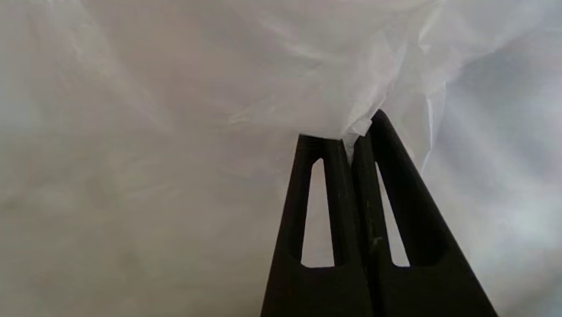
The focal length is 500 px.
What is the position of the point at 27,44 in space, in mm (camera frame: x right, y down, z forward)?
(-210, -95, 415)

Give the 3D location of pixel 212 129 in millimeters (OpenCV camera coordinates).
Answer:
(-66, -28, 485)

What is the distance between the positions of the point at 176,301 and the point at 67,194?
0.17 meters

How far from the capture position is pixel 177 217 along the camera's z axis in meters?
0.52

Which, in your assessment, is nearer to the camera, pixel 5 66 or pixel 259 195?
pixel 5 66

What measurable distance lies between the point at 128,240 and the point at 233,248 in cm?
11.1

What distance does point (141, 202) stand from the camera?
1.653 ft

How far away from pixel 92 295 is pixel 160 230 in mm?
103

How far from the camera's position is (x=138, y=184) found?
1.622 feet

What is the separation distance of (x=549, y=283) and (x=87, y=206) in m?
0.62

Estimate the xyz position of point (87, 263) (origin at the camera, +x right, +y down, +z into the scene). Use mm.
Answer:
(-198, 107, 520)

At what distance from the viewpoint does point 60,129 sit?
452 mm

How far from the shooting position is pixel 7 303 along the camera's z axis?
1.701 feet

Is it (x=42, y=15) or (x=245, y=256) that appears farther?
(x=245, y=256)

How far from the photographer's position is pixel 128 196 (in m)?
0.50

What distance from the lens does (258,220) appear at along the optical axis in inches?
21.55

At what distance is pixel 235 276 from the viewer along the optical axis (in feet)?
1.87

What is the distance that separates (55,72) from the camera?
430mm

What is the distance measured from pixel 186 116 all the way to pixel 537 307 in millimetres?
584

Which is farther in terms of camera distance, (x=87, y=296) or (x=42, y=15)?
(x=87, y=296)

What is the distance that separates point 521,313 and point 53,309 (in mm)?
617
